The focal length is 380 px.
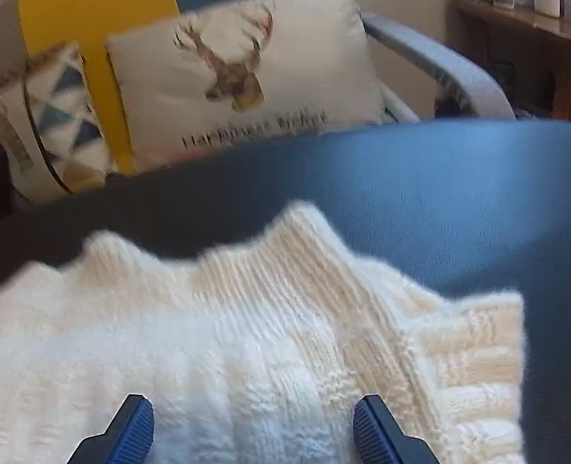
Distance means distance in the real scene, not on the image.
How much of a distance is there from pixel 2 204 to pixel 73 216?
0.545 metres

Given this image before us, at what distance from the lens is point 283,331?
0.144 m

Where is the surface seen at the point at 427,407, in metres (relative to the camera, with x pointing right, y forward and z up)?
(0.047, 0.107, -0.054)

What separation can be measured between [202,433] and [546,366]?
0.157m

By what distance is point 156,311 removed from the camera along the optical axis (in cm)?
17.2

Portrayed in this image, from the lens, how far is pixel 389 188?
10.33 inches

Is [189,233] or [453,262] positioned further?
[189,233]

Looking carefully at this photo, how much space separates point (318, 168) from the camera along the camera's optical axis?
0.970 feet

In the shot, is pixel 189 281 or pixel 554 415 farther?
pixel 189 281

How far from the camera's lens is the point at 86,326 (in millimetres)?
175

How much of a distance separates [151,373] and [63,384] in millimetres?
49

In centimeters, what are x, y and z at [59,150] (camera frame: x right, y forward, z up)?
(-46.5, 69.5, 19.2)

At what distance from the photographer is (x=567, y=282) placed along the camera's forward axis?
0.576 ft

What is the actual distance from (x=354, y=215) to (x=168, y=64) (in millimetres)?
572

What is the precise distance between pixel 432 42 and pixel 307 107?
0.863 ft

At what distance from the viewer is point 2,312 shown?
0.659 feet

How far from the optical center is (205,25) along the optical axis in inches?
25.41

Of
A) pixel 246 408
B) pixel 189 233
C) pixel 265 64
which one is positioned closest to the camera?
pixel 246 408

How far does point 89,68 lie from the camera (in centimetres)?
72.8

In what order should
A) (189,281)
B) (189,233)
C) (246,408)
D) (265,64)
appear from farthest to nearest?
(265,64) → (189,233) → (189,281) → (246,408)

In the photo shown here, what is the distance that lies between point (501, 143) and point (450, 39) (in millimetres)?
962

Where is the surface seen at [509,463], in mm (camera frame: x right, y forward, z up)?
(77, 94, -71)

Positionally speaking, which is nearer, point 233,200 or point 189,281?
point 189,281
